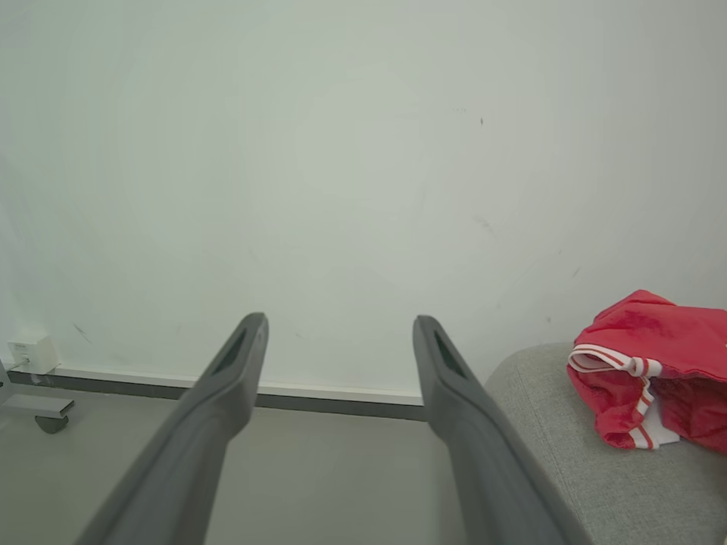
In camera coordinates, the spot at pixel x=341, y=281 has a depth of 701 millimetres.
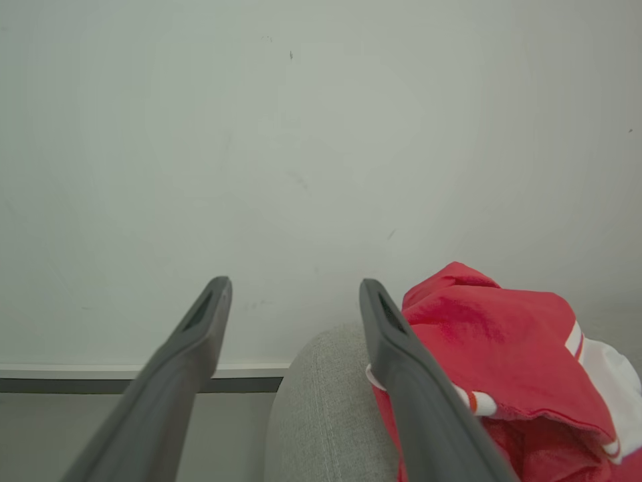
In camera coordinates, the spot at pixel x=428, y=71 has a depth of 460 millimetres.
